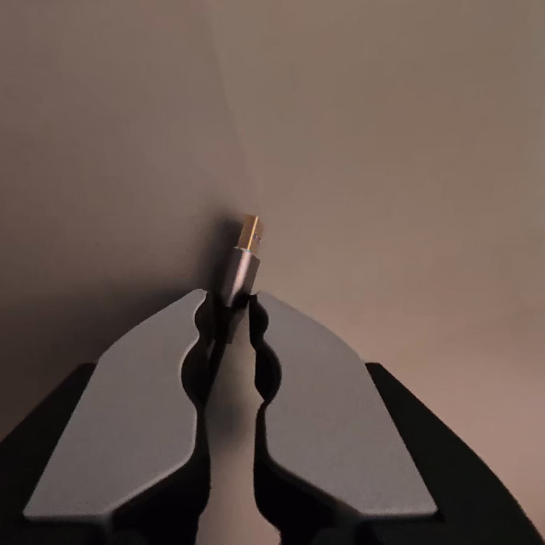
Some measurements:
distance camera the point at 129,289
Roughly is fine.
14 cm.

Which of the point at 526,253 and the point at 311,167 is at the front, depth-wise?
The point at 311,167.

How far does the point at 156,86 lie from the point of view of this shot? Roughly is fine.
15 cm.

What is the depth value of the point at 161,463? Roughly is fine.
7 cm.

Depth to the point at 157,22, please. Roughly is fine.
15 cm.

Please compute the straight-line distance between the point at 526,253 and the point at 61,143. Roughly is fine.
20 cm.

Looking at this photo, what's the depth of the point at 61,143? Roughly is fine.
13 cm.

